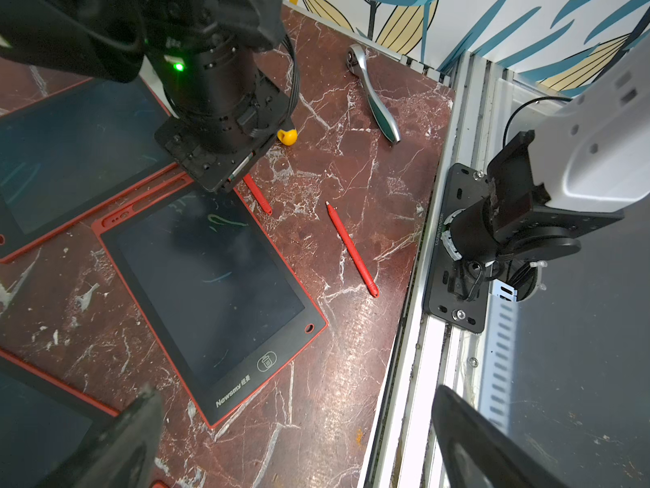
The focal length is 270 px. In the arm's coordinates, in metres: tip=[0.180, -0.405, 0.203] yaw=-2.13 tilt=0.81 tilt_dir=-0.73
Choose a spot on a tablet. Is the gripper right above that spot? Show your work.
Tablet: at (233, 316)
Spot straight below the gripper: (263, 362)
Gap right in the image ~ -0.032 m
Gap up in the image ~ 0.041 m
Image right, in the arm's axes = (cos(yaw), sin(yaw)) = (cos(-2.13), sin(-2.13)) = (-0.531, -0.848)
Image up, in the arm's axes = (-sin(yaw), cos(yaw)) = (0.848, -0.531)
Move = gap right * image right + gap up * image up = -0.032 * (-0.531, -0.848) + 0.041 * (0.848, -0.531) = (0.052, 0.005) m
Goal = tip + move = (0.180, -0.405) + (0.052, 0.005) = (0.232, -0.400) m
Distance to move = sqrt(0.052**2 + 0.005**2) = 0.052 m
Lined up (within 0.02 m)? 0.052 >= 0.02, so no
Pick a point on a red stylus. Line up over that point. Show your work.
Red stylus: at (331, 210)
Spot straight below the gripper: (263, 362)
Gap right in the image ~ 0.075 m
Gap up in the image ~ 0.158 m
Image right, in the arm's axes = (cos(yaw), sin(yaw)) = (cos(-2.13), sin(-2.13)) = (-0.531, -0.848)
Image up, in the arm's axes = (-sin(yaw), cos(yaw)) = (0.848, -0.531)
Move = gap right * image right + gap up * image up = 0.075 * (-0.531, -0.848) + 0.158 * (0.848, -0.531) = (0.094, -0.147) m
Goal = tip + move = (0.180, -0.405) + (0.094, -0.147) = (0.274, -0.552) m
Distance to move = sqrt(0.094**2 + (-0.147)**2) = 0.174 m
Lined up to begin with (within 0.02 m)? 0.174 >= 0.02, so no
